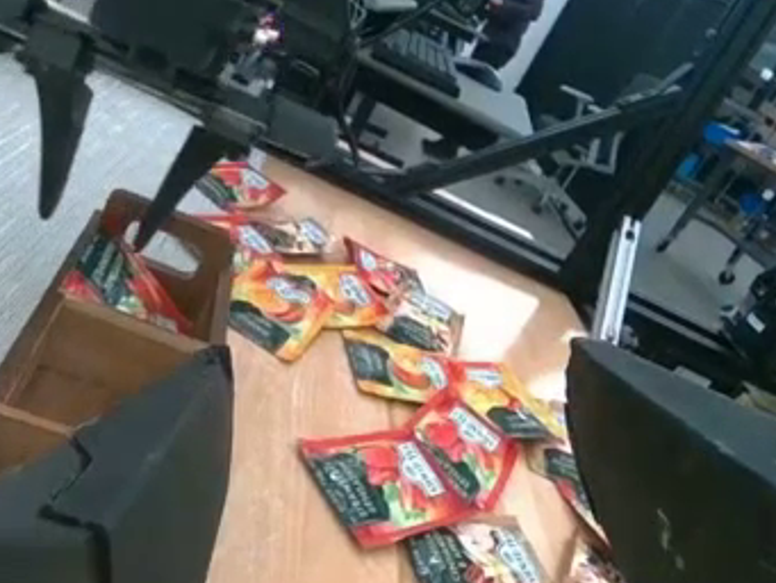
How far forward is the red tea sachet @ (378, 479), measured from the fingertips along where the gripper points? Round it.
20 cm

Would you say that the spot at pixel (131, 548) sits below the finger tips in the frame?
yes

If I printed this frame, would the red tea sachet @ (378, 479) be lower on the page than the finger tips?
yes

